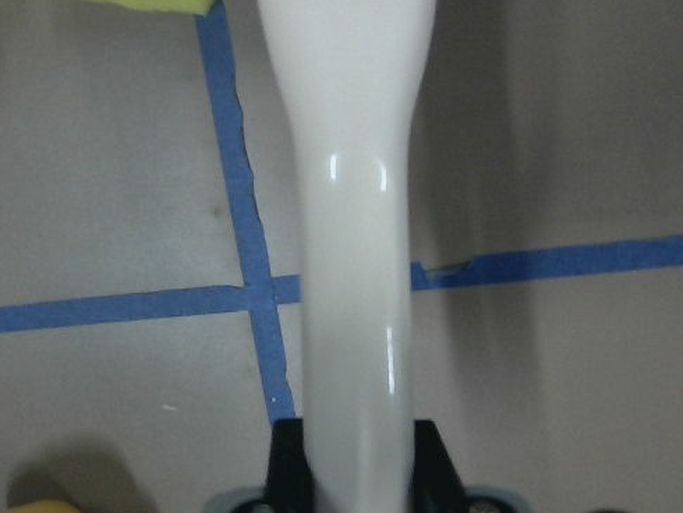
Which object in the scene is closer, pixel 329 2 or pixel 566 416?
pixel 329 2

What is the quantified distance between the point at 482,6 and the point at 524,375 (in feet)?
0.382

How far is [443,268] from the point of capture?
0.207 m

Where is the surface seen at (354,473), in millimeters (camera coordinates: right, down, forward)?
(3, 44, 135)

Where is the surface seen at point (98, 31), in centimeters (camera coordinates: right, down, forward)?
(-7.5, -7.0, 19.3)

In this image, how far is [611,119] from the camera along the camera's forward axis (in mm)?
188

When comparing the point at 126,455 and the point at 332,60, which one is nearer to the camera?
the point at 332,60

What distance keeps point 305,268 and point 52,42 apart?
0.409 ft

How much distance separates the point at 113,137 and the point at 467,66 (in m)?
0.113

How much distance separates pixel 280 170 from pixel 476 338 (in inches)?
3.27

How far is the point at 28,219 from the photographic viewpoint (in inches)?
8.46

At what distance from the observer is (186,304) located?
0.717ft

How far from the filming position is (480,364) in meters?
0.216

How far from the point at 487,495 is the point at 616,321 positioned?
0.106 m

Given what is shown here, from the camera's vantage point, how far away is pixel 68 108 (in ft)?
0.660

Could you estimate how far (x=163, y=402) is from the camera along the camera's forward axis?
9.12 inches

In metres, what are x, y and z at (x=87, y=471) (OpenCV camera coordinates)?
(-0.096, 0.082, 0.244)

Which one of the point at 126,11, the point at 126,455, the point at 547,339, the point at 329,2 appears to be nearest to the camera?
the point at 329,2

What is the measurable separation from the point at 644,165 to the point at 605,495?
0.370ft

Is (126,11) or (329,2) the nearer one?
(329,2)

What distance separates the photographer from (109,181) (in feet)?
0.682

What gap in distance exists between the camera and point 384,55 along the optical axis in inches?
4.94

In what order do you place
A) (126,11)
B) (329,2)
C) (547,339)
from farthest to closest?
(547,339), (126,11), (329,2)
